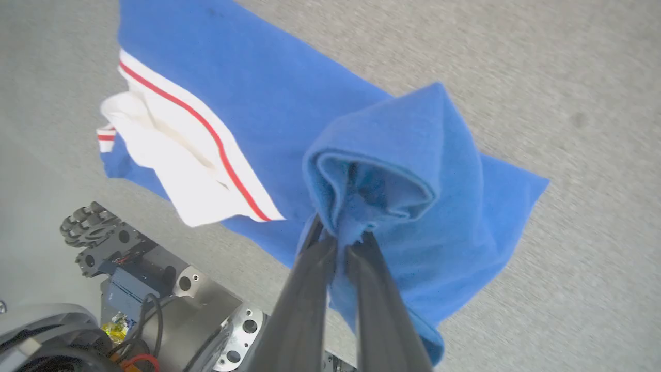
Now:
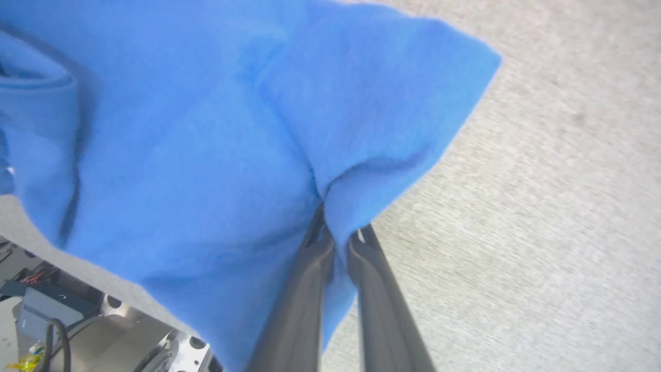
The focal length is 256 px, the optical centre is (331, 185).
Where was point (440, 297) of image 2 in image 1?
[464, 301]
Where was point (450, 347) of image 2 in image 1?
[470, 342]
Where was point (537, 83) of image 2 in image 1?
[547, 147]
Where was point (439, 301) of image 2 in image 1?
[463, 304]
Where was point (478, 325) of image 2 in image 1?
[494, 327]
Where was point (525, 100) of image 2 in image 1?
[538, 159]
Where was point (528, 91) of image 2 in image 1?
[540, 153]
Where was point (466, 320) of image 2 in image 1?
[484, 322]
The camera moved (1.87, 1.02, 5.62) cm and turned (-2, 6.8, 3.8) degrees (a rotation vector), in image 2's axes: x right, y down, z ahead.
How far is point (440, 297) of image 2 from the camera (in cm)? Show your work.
In image 1: (464, 301)
Lens distortion: small
Without the rotation = (464, 301) rotated by (2, -6.8, -3.8) degrees = (432, 277)
Parallax in y = 277 - 297 = -20 px
Pixels from centre = 277 - 185 = 92 px
Depth = (focal length · move down - pixels from centre · move ahead) / parallax = (256 · 1.02 - 92 · 5.62) / (-20) = (261.12 - 517.04) / (-20) = -255.92 / (-20) = 12.8 cm
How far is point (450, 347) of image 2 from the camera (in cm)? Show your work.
In image 1: (470, 342)
Lens distortion: small
Without the rotation = (470, 342) rotated by (2, -6.8, -3.8) degrees = (440, 314)
Parallax in y = 314 - 347 = -33 px
Pixels from centre = 314 - 185 = 129 px
Depth = (focal length · move down - pixels from centre · move ahead) / parallax = (256 · 1.02 - 129 · 5.62) / (-33) = (261.12 - 724.98) / (-33) = -463.86 / (-33) = 14.1 cm
